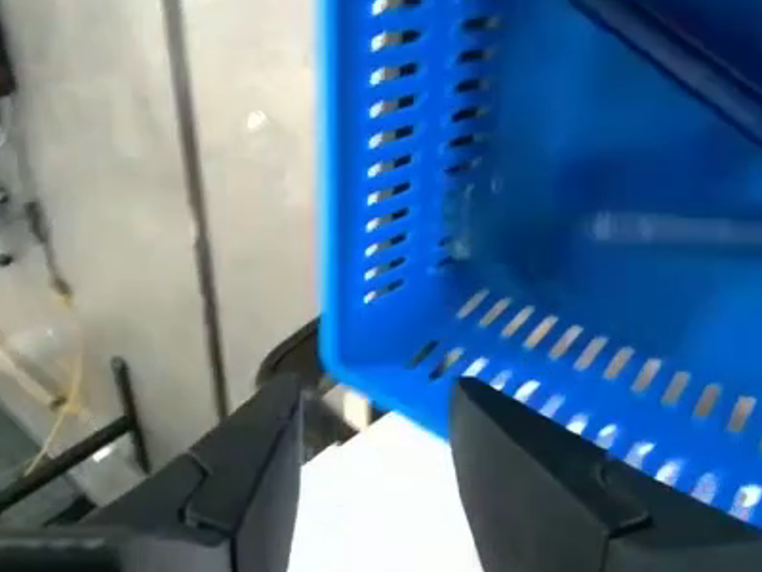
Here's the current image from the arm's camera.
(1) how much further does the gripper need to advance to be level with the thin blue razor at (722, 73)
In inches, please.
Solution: Still 1.2in.
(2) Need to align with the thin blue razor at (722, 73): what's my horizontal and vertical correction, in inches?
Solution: 2.6in right and 2.3in up.
